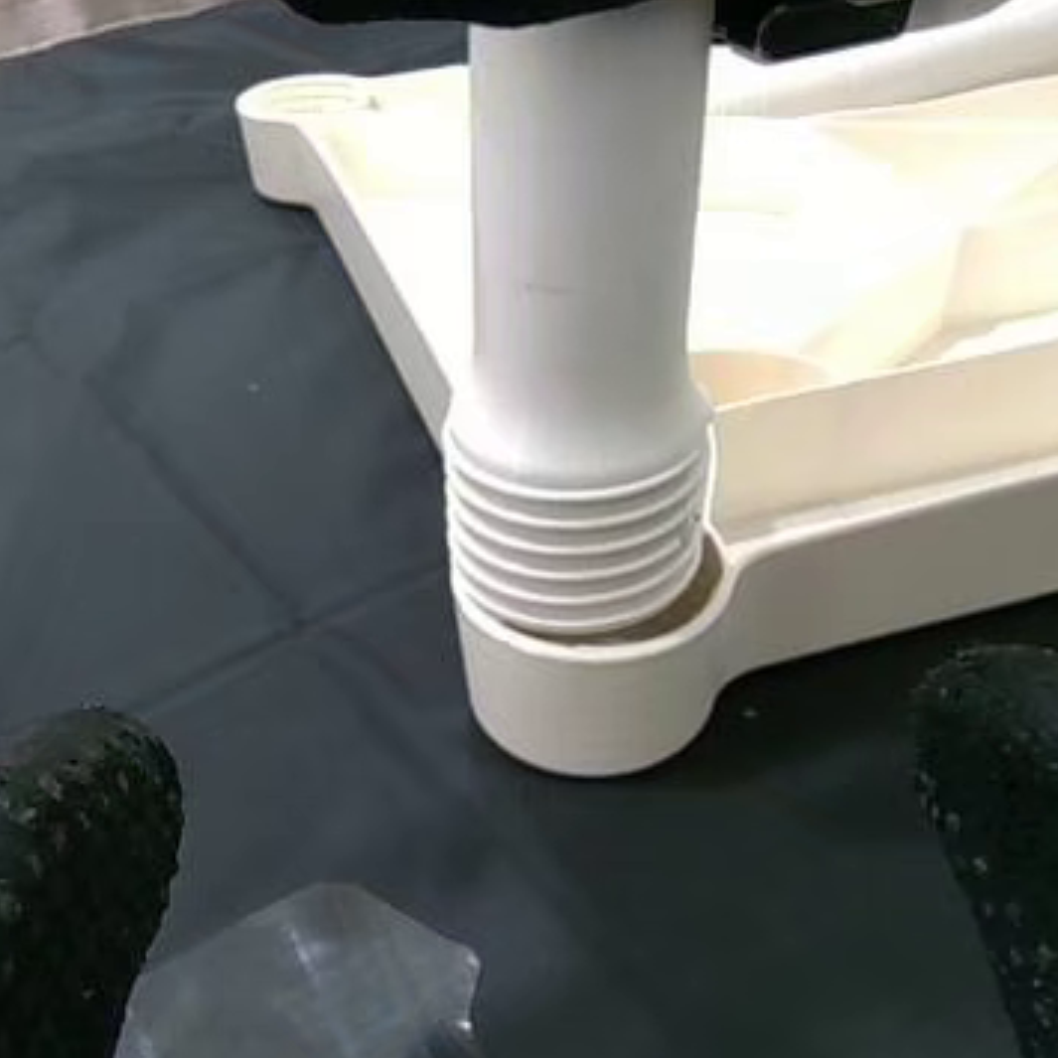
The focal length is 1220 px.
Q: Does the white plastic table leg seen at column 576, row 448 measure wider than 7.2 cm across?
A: No.
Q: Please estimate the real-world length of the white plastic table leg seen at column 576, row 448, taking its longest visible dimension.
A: Roughly 10.4 cm.
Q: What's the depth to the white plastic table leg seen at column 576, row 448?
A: Roughly 20.6 cm.
